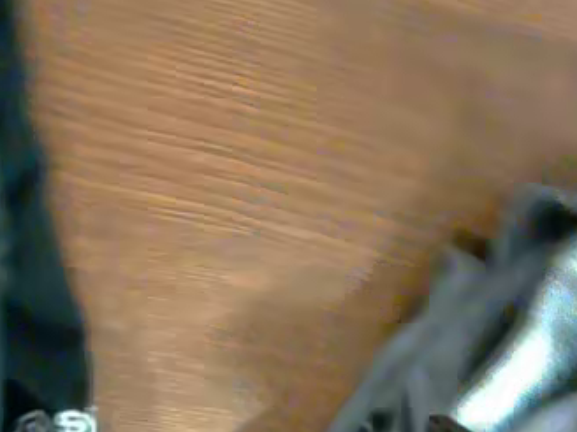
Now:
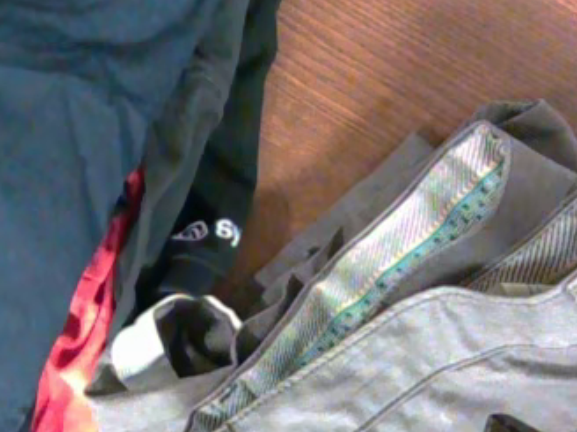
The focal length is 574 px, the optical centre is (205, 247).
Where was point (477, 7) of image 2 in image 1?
[283, 18]
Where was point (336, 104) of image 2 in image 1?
[151, 194]
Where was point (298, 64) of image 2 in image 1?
[85, 159]
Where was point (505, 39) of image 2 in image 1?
[328, 48]
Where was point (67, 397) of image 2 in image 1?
out of view
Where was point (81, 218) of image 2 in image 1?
out of view
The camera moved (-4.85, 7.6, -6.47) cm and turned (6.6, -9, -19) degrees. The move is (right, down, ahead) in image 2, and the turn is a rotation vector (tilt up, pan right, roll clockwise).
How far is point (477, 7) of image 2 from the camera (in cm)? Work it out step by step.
Same point in image 1: (283, 18)
Lens distortion: small
With the camera's turn undone = (283, 18) rotated by (-6.6, 9, 19) degrees = (433, 135)
Shift in y = 135 - 7 = 128 px
Pixels from centre = 135 - 247 = -112 px
Depth = (focal length * move down - pixels from centre * move ahead) / shift = (574 * 7.6 - (-112) * (-6.47)) / 128 = (4362.4 - 724.64) / 128 = 3637.76 / 128 = 28.4 cm
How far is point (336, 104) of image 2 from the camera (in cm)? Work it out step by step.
Same point in image 1: (151, 194)
Lens distortion: small
With the camera's turn undone = (151, 194) rotated by (-6.6, 9, 19) degrees = (249, 259)
Shift in y = 259 - 104 = 155 px
Pixels from centre = 259 - 247 = 12 px
Depth = (focal length * move down - pixels from centre * move ahead) / shift = (574 * 7.6 - 12 * (-6.47)) / 155 = (4362.4 - (-77.64)) / 155 = 4440.04 / 155 = 28.6 cm
